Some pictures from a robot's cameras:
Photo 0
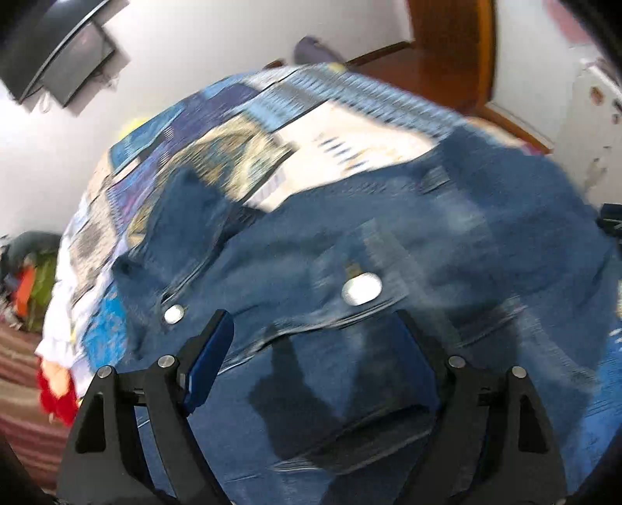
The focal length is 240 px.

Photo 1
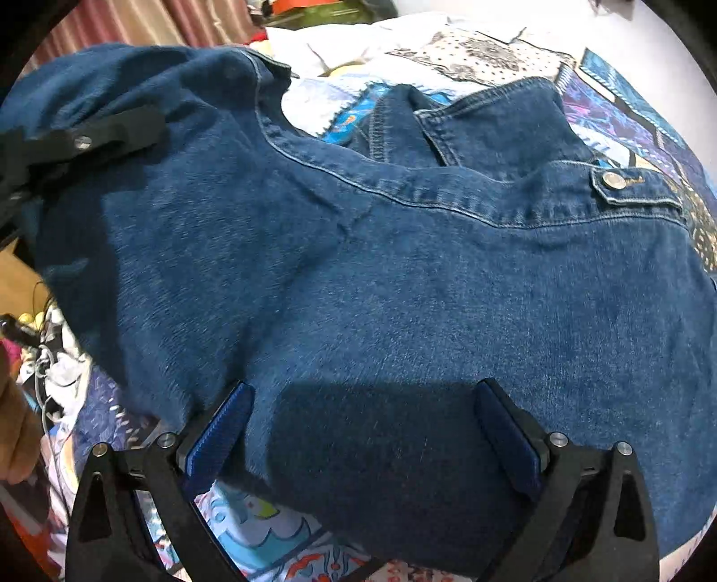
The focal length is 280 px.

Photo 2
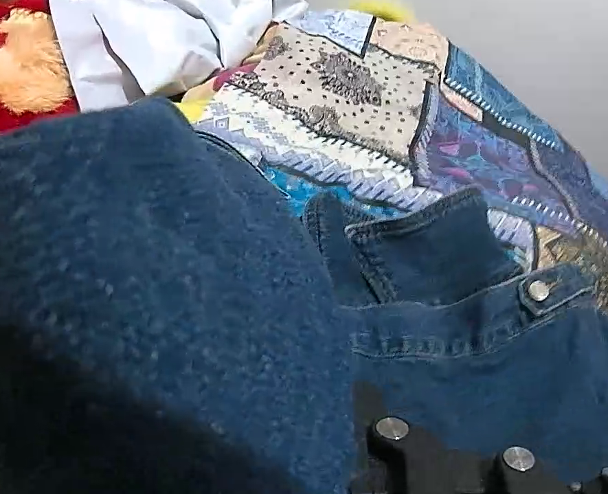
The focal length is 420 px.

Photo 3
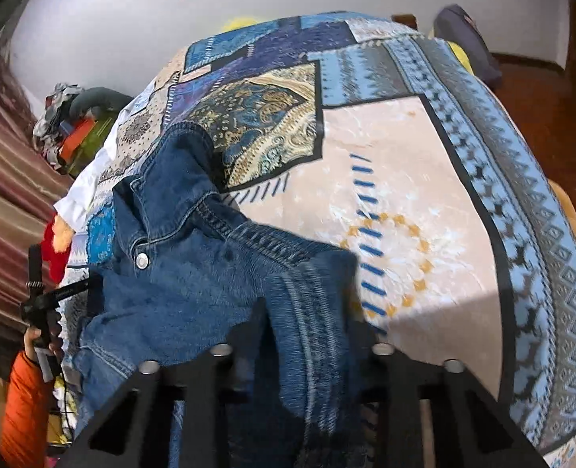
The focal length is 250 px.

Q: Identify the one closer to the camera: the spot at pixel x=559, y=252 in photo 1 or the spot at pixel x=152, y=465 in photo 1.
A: spot at pixel x=152, y=465 in photo 1
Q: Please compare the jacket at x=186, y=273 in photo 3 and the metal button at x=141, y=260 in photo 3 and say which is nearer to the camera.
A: jacket
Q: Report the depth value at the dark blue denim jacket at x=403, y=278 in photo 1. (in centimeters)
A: 14.1
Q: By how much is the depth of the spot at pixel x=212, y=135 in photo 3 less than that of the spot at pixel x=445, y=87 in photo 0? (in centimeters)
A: 82.0
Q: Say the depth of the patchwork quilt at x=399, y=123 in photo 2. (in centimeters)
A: 52.0
